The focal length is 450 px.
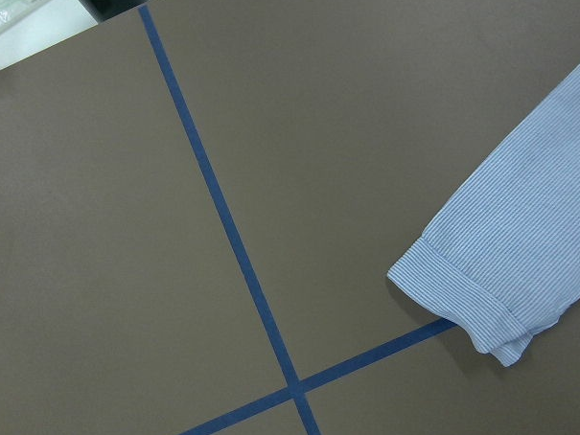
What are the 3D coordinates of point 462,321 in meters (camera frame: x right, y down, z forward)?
(0.131, 0.079, 0.336)

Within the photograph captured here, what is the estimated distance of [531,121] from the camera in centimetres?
38.0

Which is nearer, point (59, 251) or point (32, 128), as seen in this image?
point (59, 251)

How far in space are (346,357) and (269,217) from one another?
135mm

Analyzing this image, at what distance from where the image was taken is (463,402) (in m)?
0.343

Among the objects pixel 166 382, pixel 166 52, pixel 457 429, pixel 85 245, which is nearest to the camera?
pixel 457 429

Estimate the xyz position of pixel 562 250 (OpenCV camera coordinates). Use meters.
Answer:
(0.216, 0.026, 0.350)

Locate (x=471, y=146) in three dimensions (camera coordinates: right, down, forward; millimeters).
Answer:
(157, -62, 385)

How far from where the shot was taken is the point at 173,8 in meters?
0.453

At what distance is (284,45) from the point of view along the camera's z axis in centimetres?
42.8

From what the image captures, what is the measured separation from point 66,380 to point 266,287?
0.190m

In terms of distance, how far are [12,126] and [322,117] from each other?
308mm

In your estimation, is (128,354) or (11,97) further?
(11,97)

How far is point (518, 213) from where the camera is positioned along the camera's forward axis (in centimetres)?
36.2

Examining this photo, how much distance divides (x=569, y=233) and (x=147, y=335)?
0.360 meters

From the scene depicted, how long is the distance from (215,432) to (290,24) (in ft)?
1.226

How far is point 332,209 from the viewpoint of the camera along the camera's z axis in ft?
1.275

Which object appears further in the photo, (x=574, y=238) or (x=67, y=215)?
(x=67, y=215)

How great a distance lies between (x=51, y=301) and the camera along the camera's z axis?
403 mm

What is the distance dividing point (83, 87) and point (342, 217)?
11.35 inches

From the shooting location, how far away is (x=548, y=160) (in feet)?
1.213

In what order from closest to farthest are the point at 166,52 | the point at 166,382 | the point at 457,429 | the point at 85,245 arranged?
the point at 457,429, the point at 166,382, the point at 85,245, the point at 166,52

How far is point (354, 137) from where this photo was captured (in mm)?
400
